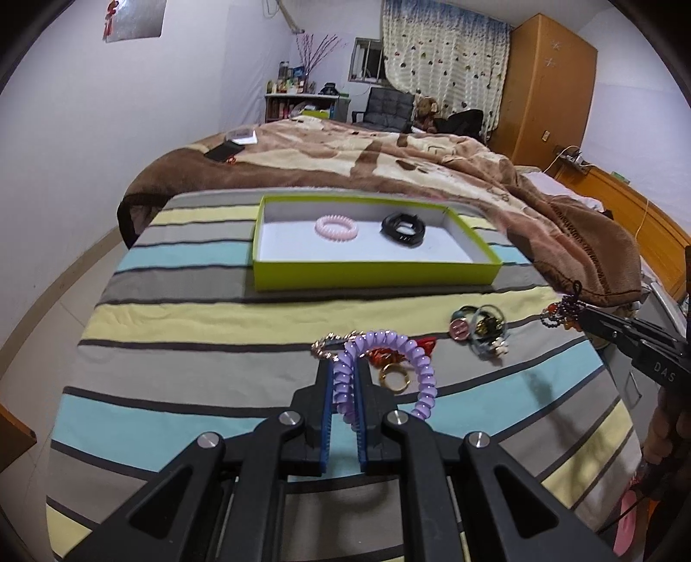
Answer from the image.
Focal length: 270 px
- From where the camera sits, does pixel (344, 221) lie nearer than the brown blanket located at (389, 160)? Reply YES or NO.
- YES
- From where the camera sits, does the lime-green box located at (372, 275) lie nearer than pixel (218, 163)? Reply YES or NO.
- YES
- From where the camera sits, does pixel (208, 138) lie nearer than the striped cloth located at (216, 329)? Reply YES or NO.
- NO
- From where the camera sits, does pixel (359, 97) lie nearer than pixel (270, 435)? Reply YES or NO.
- NO
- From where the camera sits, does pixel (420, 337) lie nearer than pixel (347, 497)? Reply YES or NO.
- NO
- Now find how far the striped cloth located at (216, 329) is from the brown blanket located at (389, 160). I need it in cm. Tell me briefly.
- About 87.0 centimetres, straight-line.
